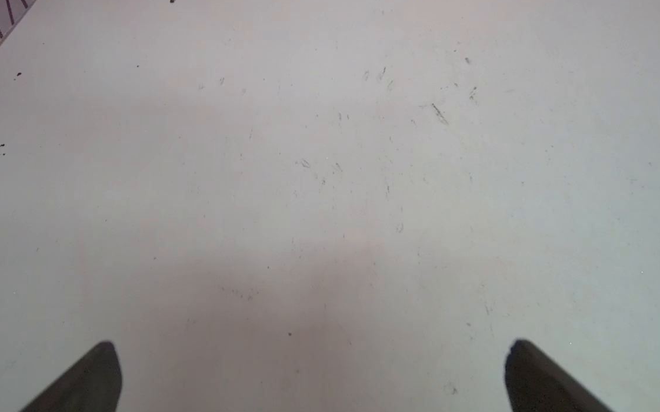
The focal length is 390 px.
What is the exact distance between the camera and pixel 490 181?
0.696ft

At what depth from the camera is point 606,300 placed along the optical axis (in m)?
0.18

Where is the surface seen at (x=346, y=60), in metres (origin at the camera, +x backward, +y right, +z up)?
(-0.260, 0.012, 0.094)

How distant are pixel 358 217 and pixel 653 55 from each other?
0.23m

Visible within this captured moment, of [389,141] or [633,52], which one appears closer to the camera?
[389,141]

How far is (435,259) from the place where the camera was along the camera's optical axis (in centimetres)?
19.1

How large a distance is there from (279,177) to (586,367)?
15.3 cm

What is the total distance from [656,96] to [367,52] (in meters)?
0.18

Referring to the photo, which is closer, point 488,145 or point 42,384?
point 42,384

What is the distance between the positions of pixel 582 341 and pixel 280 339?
123 millimetres

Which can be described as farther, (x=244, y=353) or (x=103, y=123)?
(x=103, y=123)

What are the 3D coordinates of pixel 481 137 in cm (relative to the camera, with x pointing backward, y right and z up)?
(-22.7, 8.6, 3.8)

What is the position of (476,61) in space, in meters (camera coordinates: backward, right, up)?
(-0.259, 0.099, 0.092)

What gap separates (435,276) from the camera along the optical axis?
18.7cm

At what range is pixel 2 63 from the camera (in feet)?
0.84

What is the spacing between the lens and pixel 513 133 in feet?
0.75

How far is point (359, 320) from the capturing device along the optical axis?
177 mm

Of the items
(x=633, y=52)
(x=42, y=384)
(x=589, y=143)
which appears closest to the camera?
(x=42, y=384)

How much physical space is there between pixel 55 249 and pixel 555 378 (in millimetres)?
207

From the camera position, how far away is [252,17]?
28.4 centimetres

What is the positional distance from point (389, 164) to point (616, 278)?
0.11 meters

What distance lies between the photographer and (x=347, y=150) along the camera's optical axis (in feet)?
0.73

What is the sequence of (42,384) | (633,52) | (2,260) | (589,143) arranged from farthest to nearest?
(633,52) > (589,143) > (2,260) > (42,384)
